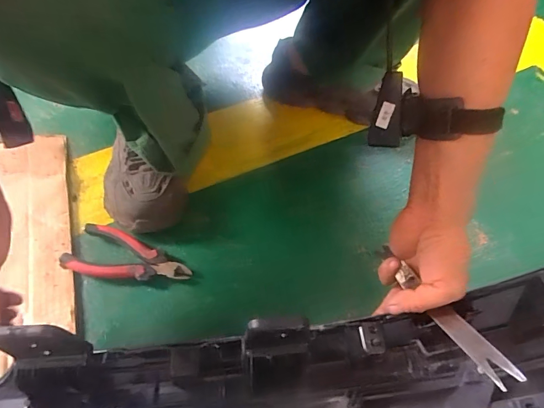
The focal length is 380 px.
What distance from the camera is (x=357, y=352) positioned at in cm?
38.5

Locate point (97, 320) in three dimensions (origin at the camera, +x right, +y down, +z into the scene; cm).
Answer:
(-19.9, 13.3, 43.2)

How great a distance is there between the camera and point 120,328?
42.7 centimetres

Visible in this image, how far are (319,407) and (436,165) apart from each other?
0.247 meters

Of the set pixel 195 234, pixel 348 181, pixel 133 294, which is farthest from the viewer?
pixel 348 181

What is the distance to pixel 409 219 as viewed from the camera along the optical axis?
36.7 centimetres

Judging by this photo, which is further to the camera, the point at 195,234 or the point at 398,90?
the point at 195,234

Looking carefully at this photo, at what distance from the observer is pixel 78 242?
19.20 inches

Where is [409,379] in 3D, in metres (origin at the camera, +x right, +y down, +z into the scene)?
(0.129, 0.166, 0.356)

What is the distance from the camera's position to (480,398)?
32.3 cm

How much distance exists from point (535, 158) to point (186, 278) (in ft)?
1.759

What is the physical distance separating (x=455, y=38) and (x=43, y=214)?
1.710ft

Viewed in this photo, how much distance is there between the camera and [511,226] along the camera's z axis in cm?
50.4

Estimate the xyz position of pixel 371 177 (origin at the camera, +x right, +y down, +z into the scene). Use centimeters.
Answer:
(14.6, -3.9, 55.7)

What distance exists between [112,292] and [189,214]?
5.34 inches

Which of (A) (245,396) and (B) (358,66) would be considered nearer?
(A) (245,396)

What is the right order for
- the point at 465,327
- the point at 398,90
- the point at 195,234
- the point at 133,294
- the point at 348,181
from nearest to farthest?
the point at 465,327, the point at 398,90, the point at 133,294, the point at 195,234, the point at 348,181

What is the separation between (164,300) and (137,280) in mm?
45

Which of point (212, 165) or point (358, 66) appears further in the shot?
point (212, 165)

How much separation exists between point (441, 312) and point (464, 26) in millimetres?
243

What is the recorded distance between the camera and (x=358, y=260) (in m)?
0.490

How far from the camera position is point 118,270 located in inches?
18.08

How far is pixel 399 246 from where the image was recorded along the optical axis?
0.381 metres
